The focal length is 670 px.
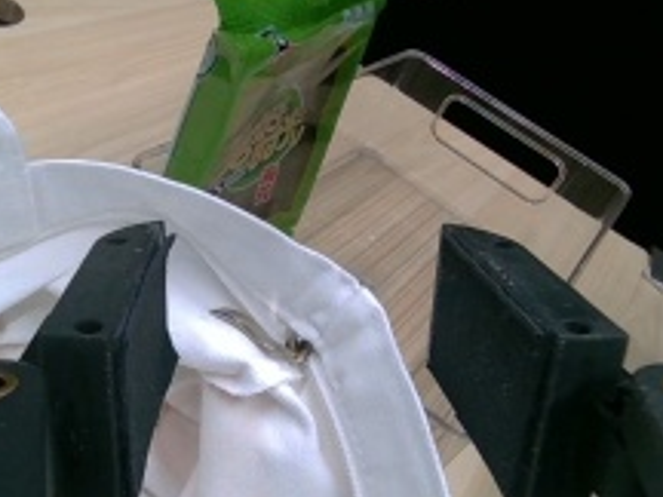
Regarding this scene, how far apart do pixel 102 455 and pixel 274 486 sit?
126 millimetres

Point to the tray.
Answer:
(529, 167)

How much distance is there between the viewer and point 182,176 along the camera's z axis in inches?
9.32

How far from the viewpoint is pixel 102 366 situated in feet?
0.249

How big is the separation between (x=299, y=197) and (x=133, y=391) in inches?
10.31

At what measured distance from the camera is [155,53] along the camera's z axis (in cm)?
46.4

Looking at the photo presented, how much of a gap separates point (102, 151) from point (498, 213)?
0.276 meters

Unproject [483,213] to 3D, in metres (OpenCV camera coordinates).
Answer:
(0.104, -0.024, 0.479)

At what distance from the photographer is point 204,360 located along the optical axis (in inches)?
7.81

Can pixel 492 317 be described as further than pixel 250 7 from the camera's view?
No

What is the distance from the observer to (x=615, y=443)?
7.9 centimetres

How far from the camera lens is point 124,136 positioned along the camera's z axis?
0.382 m

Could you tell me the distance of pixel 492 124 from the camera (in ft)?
1.528

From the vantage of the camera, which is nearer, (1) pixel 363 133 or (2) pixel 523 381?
(2) pixel 523 381

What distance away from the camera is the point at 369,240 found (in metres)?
0.403

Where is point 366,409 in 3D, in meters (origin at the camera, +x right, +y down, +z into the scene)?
(0.010, 0.046, 0.191)
